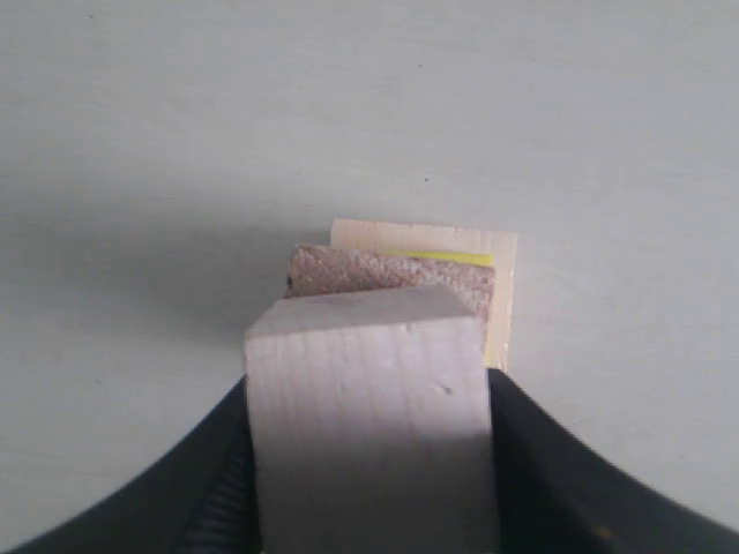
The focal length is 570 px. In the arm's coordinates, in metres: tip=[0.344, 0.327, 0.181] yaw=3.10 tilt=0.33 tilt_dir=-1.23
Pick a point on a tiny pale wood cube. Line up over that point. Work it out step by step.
Tiny pale wood cube: at (367, 397)
Going straight down, the gripper lands at: (374, 415)
Offset right in the image ~ 0.001 m
Offset up in the image ~ 0.013 m
Image right, in the arm's axes = (cos(yaw), sin(yaw)) = (cos(3.10), sin(3.10)) = (-0.999, 0.042)
Image up, in the arm's axes = (-sin(yaw), cos(yaw)) = (-0.042, -0.999)
Move = offset right * image right + offset up * image up = 0.001 * (-0.999, 0.042) + 0.013 * (-0.042, -0.999) = (-0.002, -0.013) m
Goal = tip + move = (0.344, 0.327) + (-0.002, -0.013) = (0.342, 0.314) m
Distance to move = sqrt((-0.002)**2 + (-0.013)**2) = 0.013 m
Lined up already (within 0.02 m)? 0.013 < 0.02, so yes
